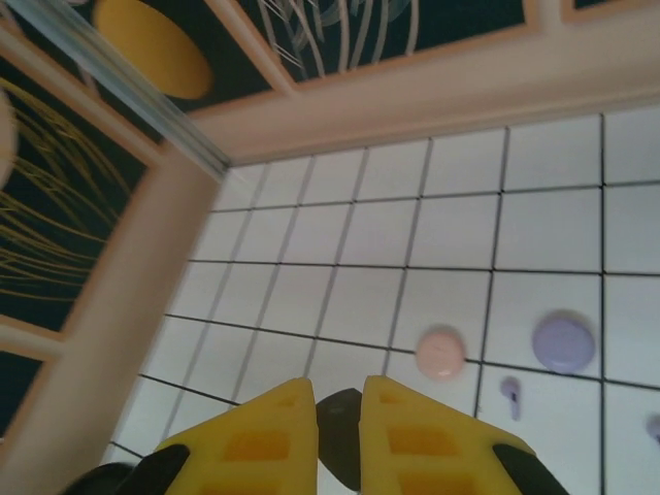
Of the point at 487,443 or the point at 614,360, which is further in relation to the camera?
the point at 614,360

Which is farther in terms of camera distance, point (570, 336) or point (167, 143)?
point (167, 143)

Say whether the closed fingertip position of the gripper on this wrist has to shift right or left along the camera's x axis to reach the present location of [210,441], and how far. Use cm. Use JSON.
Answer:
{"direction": "left", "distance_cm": 2.1}

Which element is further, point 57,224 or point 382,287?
point 57,224

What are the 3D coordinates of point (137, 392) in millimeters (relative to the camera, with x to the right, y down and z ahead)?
(-296, 217, 624)

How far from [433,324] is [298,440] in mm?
398

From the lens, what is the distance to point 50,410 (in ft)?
1.937

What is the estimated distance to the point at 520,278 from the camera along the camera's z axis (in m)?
0.418

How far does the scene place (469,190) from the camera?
0.497 meters

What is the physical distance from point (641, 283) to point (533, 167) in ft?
0.559

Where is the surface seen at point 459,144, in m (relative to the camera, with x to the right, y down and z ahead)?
(0.172, -0.141, 0.537)

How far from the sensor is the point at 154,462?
60mm

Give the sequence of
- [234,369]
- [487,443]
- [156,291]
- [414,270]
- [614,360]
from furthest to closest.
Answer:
[156,291] → [234,369] → [414,270] → [614,360] → [487,443]

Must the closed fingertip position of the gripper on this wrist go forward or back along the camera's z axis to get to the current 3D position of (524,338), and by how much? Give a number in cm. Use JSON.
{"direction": "forward", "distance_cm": 29.7}

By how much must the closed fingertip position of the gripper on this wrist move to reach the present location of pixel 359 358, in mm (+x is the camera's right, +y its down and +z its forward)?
(32, 88, 374)

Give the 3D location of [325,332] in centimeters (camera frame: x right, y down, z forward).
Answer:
(-0.5, 10.0, 50.5)

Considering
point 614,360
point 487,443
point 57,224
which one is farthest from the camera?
point 57,224

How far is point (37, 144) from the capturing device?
0.579 metres

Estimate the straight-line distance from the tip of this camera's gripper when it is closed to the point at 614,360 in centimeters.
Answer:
35.5

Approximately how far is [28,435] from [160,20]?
23.98 inches

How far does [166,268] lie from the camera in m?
0.735

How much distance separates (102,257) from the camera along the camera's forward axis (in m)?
0.655

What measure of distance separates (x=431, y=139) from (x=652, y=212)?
0.898 feet

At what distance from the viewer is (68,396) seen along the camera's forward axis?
611 mm

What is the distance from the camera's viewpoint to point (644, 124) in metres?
0.428

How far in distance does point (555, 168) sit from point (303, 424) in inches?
18.90

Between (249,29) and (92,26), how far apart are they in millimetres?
262
